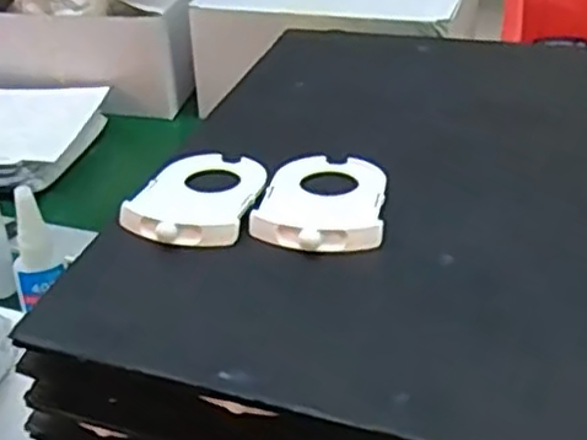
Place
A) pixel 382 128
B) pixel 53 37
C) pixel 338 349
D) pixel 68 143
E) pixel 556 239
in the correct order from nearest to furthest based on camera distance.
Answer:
pixel 338 349, pixel 556 239, pixel 382 128, pixel 68 143, pixel 53 37

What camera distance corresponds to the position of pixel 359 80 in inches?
20.27

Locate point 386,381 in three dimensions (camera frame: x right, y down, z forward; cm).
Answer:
(3.3, 5.8, 30.1)

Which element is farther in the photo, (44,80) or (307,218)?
(44,80)

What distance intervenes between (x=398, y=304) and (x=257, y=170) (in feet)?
0.387

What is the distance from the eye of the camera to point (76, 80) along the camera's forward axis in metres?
0.817

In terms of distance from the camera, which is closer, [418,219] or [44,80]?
[418,219]

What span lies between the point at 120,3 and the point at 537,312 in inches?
22.42

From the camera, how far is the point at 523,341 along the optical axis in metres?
0.315

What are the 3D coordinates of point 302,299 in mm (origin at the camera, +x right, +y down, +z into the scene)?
(3, 33, 344)

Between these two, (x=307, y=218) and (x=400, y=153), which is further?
(x=400, y=153)

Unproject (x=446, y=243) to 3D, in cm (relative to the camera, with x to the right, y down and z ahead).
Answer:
(6.6, 1.0, 36.6)

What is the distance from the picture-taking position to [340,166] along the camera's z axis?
0.423 meters

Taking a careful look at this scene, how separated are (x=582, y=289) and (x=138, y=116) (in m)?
0.564

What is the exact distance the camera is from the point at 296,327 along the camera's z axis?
0.327 meters

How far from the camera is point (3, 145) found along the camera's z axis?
27.92 inches

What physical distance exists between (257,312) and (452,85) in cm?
23.0

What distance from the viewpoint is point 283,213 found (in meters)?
0.380

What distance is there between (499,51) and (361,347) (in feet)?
0.982

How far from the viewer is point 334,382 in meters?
0.301

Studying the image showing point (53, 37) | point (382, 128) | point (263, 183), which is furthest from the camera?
point (53, 37)

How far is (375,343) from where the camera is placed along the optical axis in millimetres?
319

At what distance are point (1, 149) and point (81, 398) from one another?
0.434m
